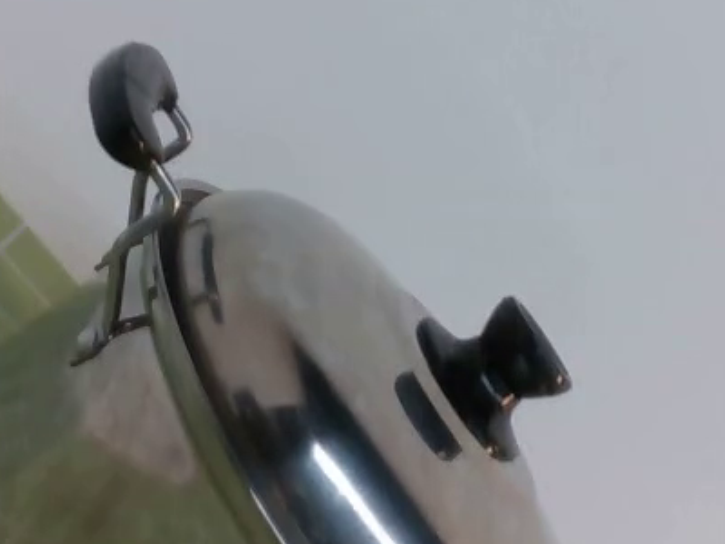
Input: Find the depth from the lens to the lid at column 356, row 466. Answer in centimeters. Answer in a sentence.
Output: The lid at column 356, row 466 appears at a camera distance of 29.5 centimeters.
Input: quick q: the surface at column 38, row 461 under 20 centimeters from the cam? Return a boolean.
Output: False
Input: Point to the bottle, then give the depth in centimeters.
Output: I can't tell, because I don't see any bottle.
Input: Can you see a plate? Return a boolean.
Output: False
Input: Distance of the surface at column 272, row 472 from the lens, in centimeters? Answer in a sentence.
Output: The range from the camera to the surface at column 272, row 472 is 28.2 centimeters.
